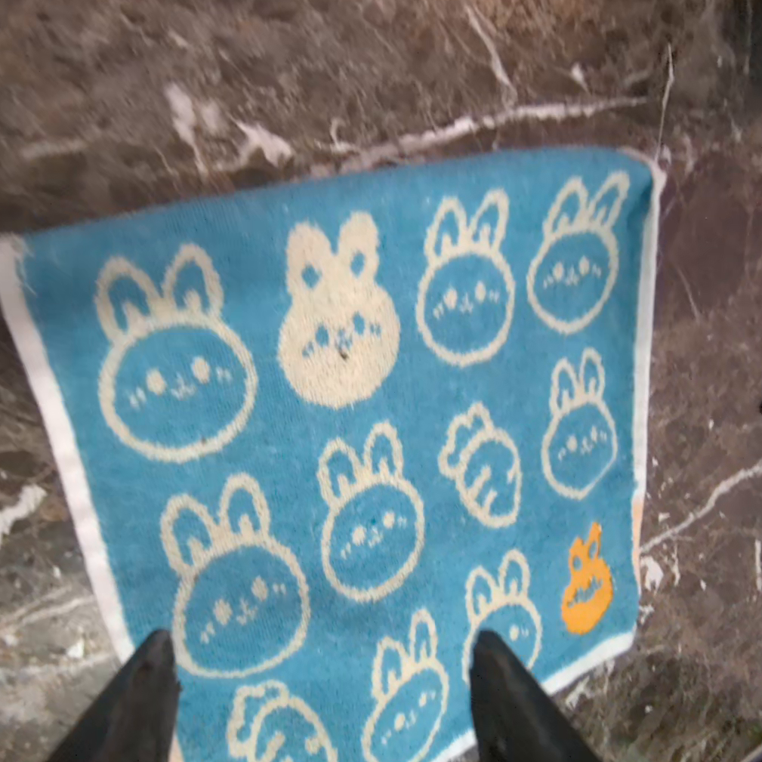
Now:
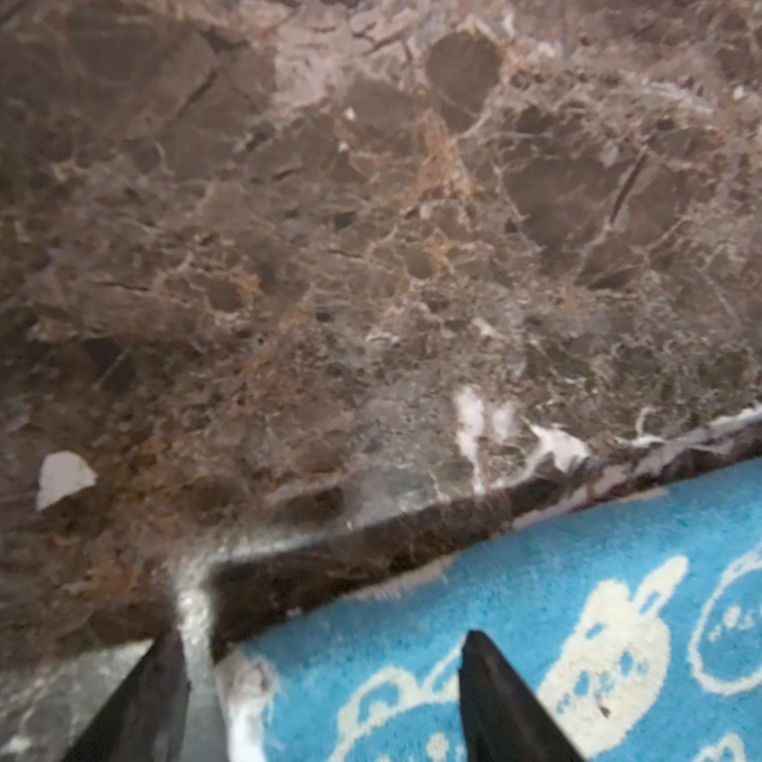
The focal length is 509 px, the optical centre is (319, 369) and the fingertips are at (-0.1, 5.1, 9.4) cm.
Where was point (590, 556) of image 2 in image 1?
[281, 200]
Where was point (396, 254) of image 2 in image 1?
out of view
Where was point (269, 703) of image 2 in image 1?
[20, 260]
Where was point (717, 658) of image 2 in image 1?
[444, 331]
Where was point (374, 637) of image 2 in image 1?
[102, 231]
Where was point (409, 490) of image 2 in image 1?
[141, 161]
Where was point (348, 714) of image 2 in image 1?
[104, 307]
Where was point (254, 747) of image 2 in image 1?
[13, 288]
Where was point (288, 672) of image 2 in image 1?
[33, 239]
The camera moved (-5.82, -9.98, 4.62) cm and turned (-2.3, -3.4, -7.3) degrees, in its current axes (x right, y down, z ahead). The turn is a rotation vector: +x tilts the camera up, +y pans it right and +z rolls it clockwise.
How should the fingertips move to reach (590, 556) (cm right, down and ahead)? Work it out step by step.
Match in image 1: (281, 200)
Lens distortion: small
Corrected for the turn = (281, 200) rotated by (2.3, 3.4, 7.3) degrees = (334, 176)
Parallax in y = 176 − 556 = -380 px
Pixels from centre = 176 − 369 = -193 px
Depth = (focal length × move down − pixels from centre × move ahead) / parallax = (509 × (-9.98) − (-193) × 4.62) / (-380) = (-5079.82 − (-891.66)) / (-380) = -4188.16 / (-380) = 11.0 cm
Right of the camera ≈ 5.9 cm
Down from the camera ≈ 3.8 cm
Offset = (right, down, depth) − fingertips = (5.9, 3.8, 11.0) − (-0.1, 5.1, 9.4) = (6.0, -1.3, 1.6) cm
Between the fingers? no
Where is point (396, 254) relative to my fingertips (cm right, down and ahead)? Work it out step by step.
Match in image 1: out of view, so can't triangulate
Depth ≈ 10.2 cm
Right of the camera = (x − centre x) × depth / focal length = (396 − 319) × 10.2 / 509 = 1.5 cm
Down from the camera = (y − centre y) × depth / focal length = (254 − 369) × 10.2 / 509 = -2.3 cm
Offset = (right, down, depth) − fingertips = (1.5, -2.3, 10.2) − (-0.1, 5.1, 9.4) = (1.6, -7.4, 0.8) cm
Between the fingers? no
